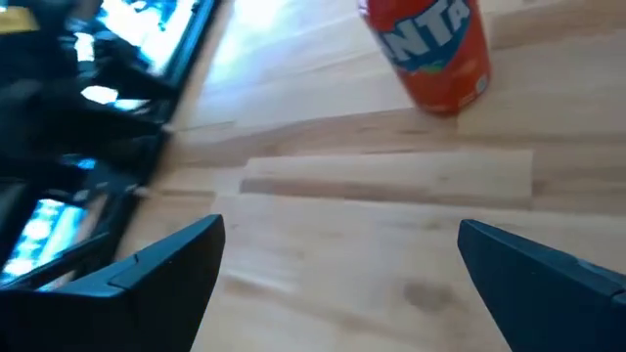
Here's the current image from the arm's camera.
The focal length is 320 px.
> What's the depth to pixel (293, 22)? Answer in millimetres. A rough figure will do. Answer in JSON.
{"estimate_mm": 445}
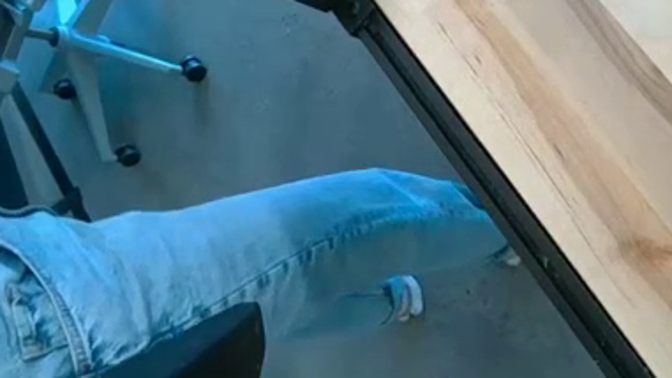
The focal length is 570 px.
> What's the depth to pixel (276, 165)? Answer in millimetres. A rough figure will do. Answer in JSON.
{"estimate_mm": 1585}
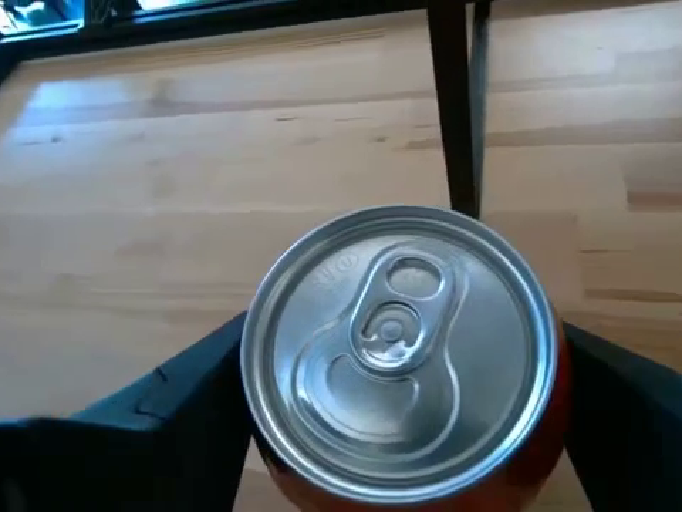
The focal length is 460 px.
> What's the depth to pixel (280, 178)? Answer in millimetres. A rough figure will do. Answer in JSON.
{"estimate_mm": 287}
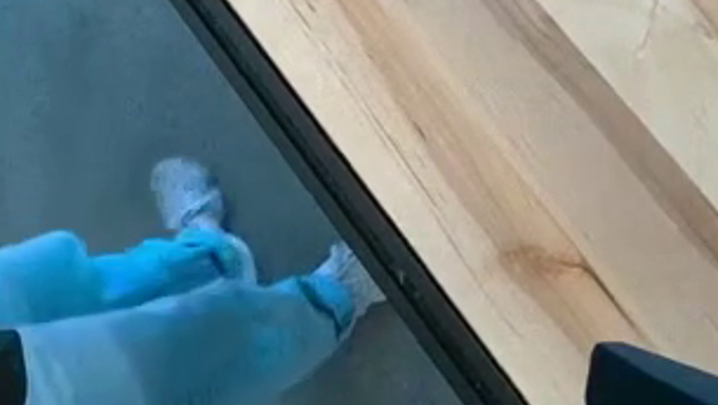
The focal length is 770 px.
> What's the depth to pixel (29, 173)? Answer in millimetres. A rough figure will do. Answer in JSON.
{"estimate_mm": 1473}
